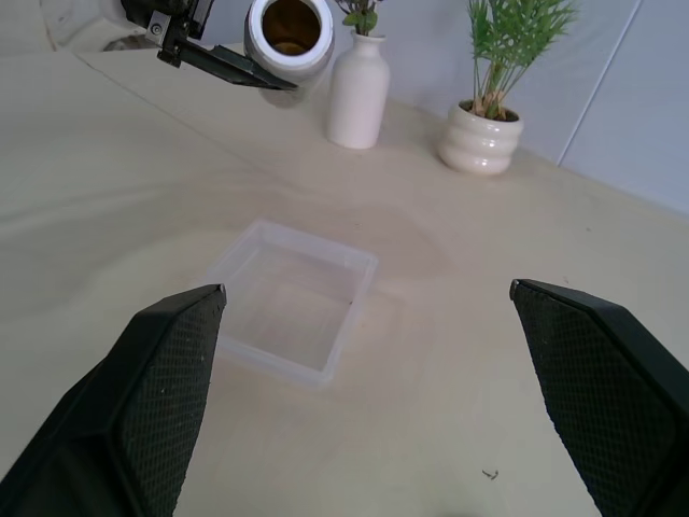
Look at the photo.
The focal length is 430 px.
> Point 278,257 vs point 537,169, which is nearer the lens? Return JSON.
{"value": "point 278,257"}
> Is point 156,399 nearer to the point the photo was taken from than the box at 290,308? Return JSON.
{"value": true}
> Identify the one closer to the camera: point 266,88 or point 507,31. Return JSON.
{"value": "point 266,88"}
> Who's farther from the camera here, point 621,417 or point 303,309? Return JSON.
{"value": "point 303,309"}
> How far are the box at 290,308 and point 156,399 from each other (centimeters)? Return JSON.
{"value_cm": 26}
